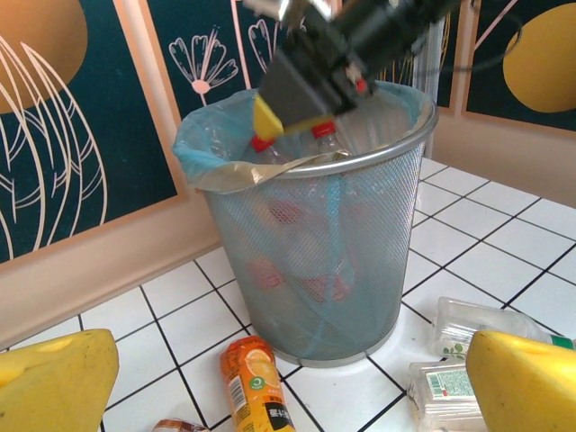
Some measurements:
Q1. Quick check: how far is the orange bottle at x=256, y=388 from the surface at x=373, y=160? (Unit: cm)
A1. 25.6 centimeters

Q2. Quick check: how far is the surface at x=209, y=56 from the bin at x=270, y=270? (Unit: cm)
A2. 39.3 centimeters

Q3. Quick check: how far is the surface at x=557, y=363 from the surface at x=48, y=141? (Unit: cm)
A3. 58.4 centimeters

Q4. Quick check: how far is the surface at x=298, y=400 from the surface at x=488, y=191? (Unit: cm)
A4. 56.1 centimeters

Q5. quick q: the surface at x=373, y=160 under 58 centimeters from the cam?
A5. yes

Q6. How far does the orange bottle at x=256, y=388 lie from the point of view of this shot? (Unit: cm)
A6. 36.2 centimeters

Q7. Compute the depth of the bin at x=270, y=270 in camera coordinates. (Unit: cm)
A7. 34.3 centimeters

